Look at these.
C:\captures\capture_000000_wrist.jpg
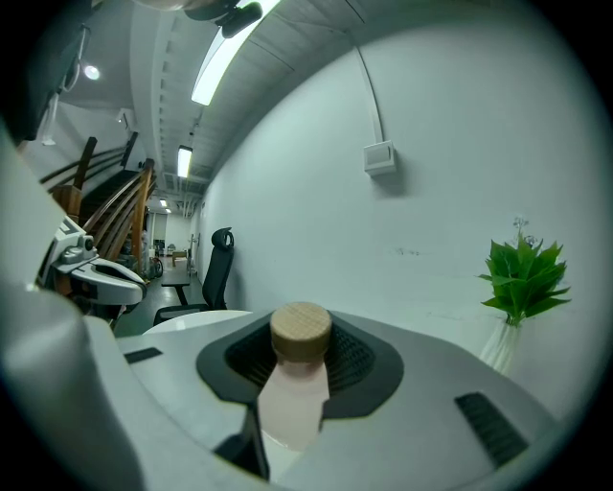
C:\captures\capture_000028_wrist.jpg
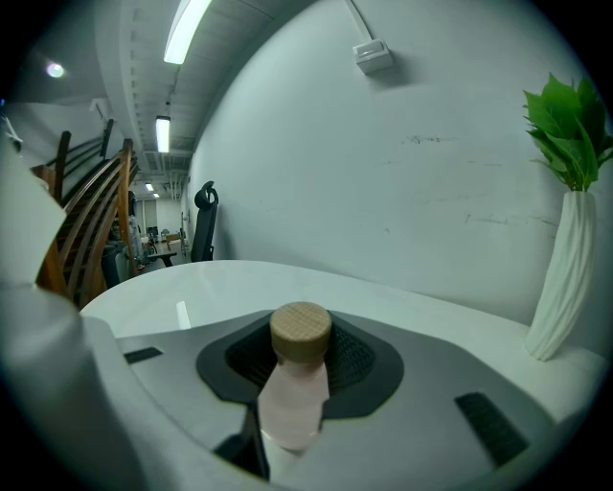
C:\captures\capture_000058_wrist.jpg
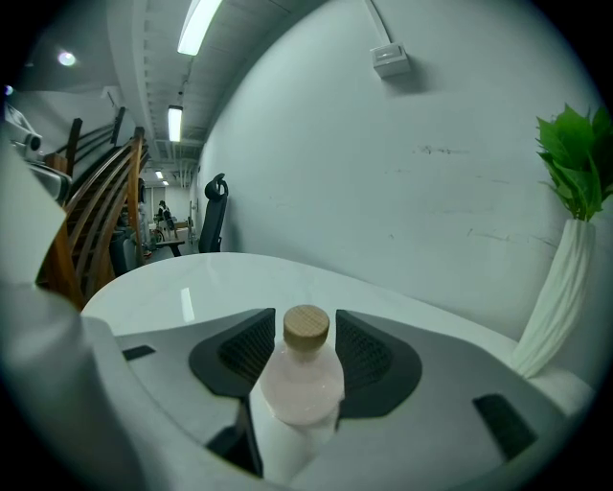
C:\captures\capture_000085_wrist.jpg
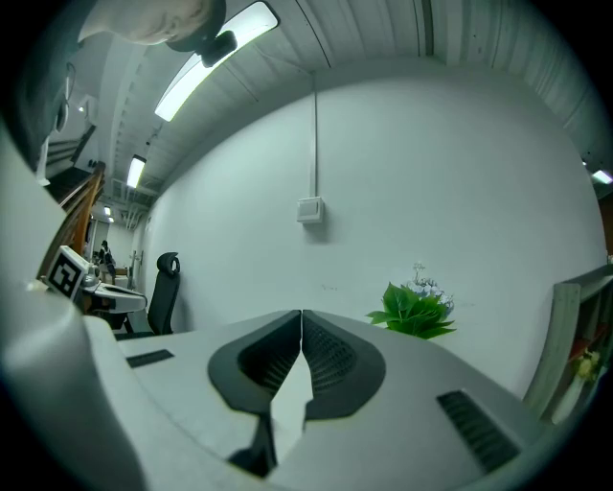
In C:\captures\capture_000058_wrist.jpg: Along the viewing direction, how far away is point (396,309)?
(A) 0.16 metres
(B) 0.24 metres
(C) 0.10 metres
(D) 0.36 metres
B
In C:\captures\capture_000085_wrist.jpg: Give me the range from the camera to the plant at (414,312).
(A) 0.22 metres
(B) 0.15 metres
A
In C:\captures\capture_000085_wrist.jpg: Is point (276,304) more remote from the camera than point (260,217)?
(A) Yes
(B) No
B
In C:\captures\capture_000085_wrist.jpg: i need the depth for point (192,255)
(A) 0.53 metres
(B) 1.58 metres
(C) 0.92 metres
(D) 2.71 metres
C
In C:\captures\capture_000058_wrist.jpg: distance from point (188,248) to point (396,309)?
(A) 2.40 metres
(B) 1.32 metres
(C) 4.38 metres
C
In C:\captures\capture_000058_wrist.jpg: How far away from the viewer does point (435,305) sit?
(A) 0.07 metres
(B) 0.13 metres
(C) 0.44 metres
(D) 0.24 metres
D
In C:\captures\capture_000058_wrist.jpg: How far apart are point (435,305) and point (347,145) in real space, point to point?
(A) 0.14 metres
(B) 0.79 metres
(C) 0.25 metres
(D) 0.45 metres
D
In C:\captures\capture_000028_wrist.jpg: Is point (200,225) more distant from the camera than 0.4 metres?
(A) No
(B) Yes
B
